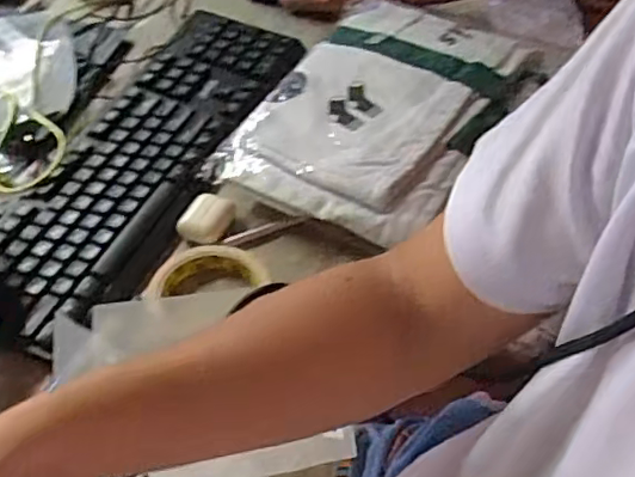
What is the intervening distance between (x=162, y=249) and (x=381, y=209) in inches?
7.26

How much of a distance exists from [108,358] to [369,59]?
372 mm

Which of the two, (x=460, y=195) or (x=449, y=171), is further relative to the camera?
(x=449, y=171)

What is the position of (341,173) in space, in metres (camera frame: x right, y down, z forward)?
(0.019, -0.053, 0.582)

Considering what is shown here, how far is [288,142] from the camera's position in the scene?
2.017 feet

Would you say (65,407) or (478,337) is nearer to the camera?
(65,407)

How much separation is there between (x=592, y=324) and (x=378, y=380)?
124 mm

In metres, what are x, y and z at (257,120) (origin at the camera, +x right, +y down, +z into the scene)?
(-0.056, -0.108, 0.640)

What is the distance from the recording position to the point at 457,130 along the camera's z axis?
60.8 cm

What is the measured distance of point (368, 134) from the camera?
0.610 metres

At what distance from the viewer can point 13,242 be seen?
0.564 metres

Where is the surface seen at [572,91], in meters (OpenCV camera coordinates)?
(0.105, -0.060, 0.303)

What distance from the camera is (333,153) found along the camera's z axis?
1.962ft

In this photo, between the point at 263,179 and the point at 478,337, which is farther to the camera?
the point at 263,179

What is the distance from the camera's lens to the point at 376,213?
563 millimetres

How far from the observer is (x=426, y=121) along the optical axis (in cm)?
61.7

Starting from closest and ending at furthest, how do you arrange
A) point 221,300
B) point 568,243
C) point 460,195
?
point 568,243, point 460,195, point 221,300

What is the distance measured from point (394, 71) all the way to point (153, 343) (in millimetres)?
342

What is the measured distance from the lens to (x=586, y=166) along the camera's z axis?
285 millimetres

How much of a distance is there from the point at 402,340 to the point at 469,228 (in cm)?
7.6

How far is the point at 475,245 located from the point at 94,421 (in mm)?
203

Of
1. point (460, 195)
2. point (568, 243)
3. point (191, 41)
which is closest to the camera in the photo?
point (568, 243)

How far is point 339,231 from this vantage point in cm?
57.0
